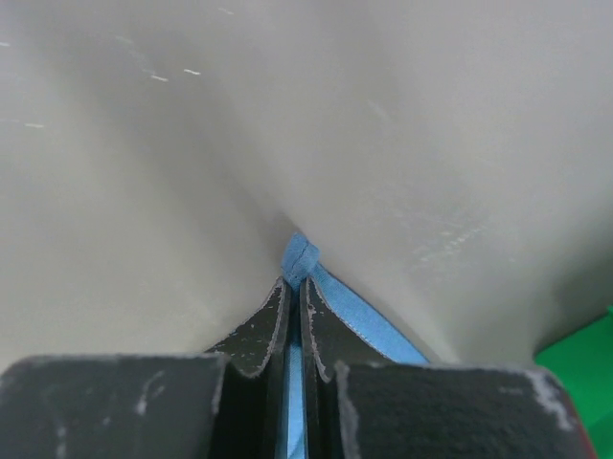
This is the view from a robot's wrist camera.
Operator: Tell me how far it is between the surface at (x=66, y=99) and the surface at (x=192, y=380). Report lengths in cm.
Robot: around 14.2 cm
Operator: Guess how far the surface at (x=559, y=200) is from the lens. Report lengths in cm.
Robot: around 15.1 cm
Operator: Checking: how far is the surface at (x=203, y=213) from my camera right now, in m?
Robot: around 0.147 m
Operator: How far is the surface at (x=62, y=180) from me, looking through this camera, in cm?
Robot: around 14.2 cm
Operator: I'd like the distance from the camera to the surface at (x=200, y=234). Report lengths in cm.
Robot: around 14.9 cm
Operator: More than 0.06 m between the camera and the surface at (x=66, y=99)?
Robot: yes
